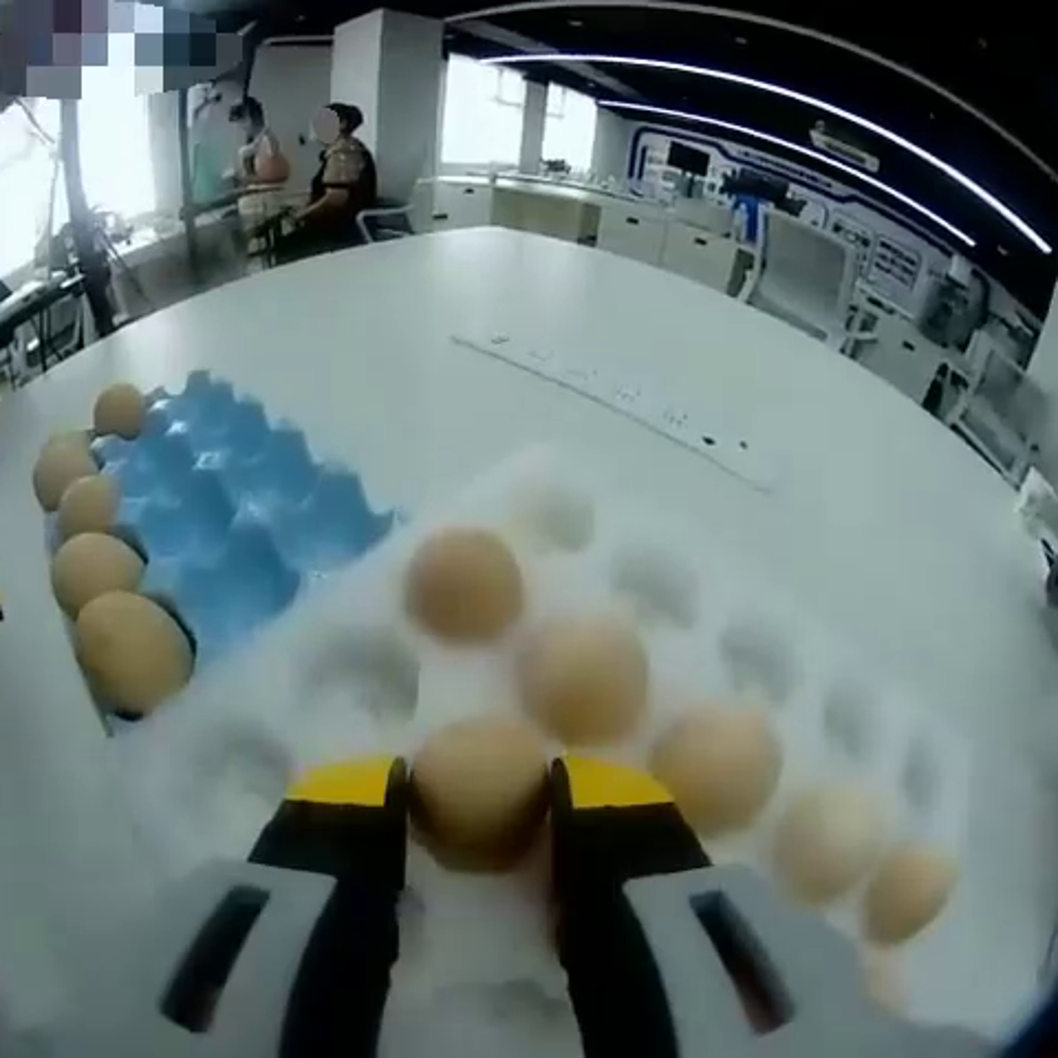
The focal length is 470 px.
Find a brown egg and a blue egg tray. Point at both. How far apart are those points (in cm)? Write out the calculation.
Brown egg: pixel (463, 594), depth ≈ 15.1 cm
Blue egg tray: pixel (239, 519), depth ≈ 17.6 cm
Offset across the image ≈ 9.9 cm
Depth offset = 17.6 - 15.1 = 2.5 cm
Total distance = √(offset across the image² + depth offset²) = √(9.9² + 2.5²) = 10.2 cm
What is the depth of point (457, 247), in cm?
69.7
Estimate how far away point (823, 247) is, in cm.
102.9
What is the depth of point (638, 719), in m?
0.128
